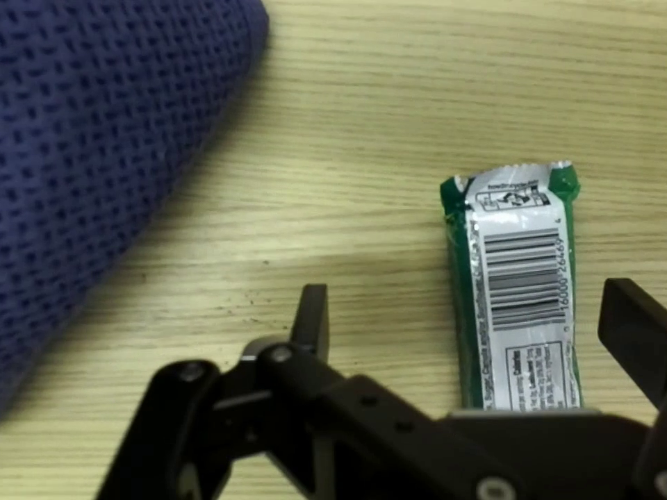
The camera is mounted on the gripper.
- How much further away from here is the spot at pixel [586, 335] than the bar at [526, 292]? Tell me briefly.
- The depth of the spot at pixel [586, 335] exceeds that of the bar at [526, 292] by 0.029m.
